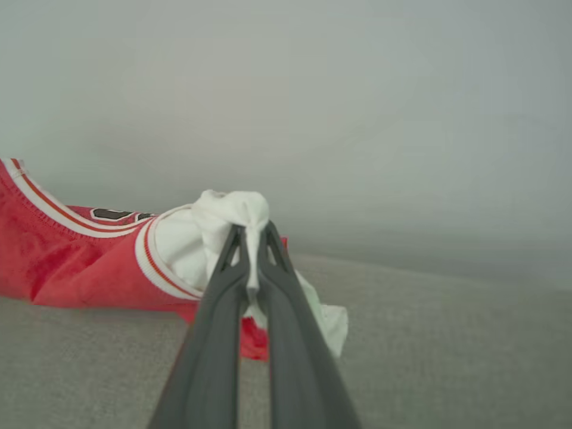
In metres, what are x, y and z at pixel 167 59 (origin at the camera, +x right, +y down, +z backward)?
(-0.117, -0.154, -0.272)

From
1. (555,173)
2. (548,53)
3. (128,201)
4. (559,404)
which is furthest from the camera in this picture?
(128,201)

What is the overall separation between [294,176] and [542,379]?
280 mm

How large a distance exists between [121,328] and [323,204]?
27.5 cm

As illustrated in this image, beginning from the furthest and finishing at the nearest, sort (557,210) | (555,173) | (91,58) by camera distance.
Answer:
(557,210) → (555,173) → (91,58)

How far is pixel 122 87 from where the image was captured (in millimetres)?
295

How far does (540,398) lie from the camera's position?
0.20 m

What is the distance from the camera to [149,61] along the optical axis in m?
0.27

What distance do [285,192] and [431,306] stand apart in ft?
0.68

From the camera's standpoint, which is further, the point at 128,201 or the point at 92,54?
the point at 128,201

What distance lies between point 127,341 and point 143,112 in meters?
0.24

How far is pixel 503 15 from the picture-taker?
231 millimetres

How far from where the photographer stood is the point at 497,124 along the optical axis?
0.30 metres

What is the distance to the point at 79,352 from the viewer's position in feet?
0.65

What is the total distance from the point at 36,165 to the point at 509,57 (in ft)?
1.93

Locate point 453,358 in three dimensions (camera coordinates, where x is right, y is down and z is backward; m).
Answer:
(0.120, 0.104, -0.221)

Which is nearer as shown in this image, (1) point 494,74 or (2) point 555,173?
(1) point 494,74

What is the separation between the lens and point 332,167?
35.0cm

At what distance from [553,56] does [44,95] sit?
20.14 inches

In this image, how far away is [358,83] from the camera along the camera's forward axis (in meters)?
0.28

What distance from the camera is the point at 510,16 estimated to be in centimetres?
23.1

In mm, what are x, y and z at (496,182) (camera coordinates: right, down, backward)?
(233, -36, -344)
